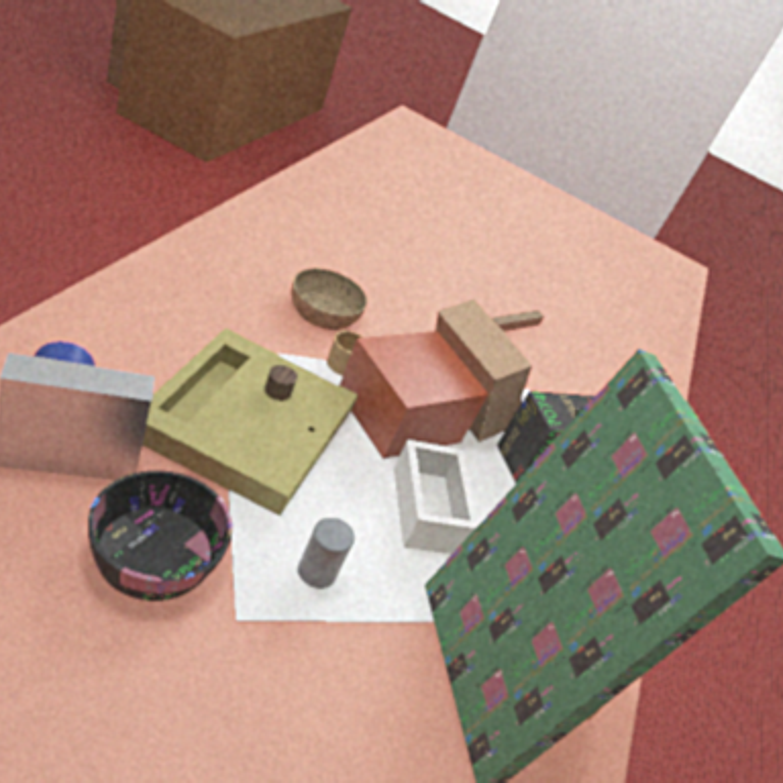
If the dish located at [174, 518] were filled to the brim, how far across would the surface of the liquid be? Around 8.1 cm.
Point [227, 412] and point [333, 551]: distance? Around 15.1 cm.
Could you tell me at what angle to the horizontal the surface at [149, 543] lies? Around 0°.
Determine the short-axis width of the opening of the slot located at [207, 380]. Around 2.4 cm.
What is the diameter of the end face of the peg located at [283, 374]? Around 2.3 cm.
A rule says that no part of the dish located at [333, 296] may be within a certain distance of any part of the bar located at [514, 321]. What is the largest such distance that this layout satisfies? Around 15.2 cm.
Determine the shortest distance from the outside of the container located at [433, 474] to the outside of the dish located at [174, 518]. Around 13.2 cm.
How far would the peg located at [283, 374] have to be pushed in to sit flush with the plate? Around 1.9 cm.
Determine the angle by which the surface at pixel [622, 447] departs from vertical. Around 11°.
